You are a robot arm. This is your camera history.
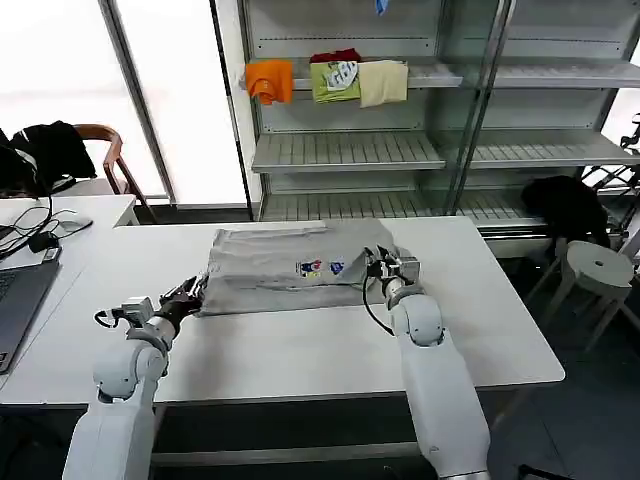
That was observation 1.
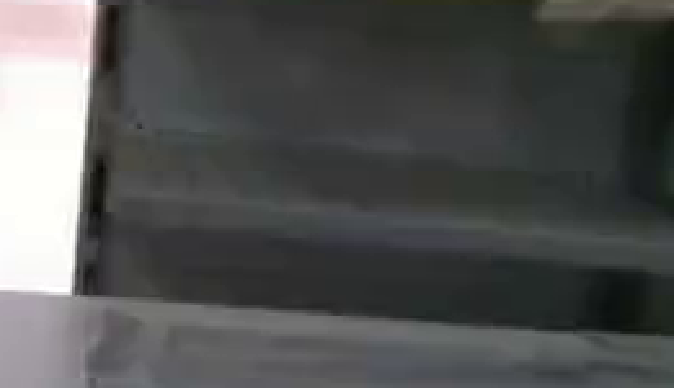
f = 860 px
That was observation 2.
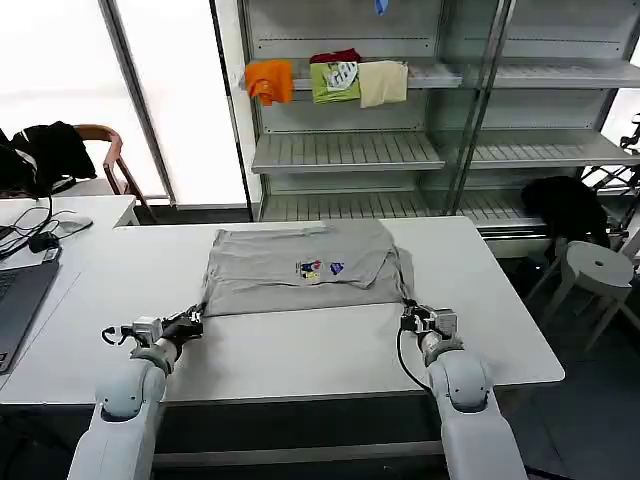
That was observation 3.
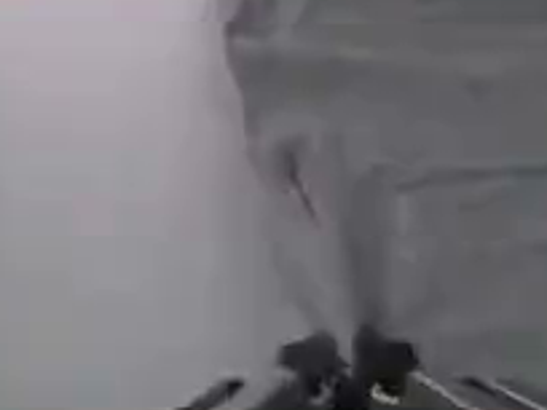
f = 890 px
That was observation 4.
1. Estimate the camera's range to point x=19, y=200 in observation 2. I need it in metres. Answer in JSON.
{"answer_m": 1.55}
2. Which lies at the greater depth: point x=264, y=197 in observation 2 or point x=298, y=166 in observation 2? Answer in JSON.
{"answer": "point x=298, y=166 in observation 2"}
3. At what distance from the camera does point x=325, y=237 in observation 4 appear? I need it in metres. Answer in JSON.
{"answer_m": 0.28}
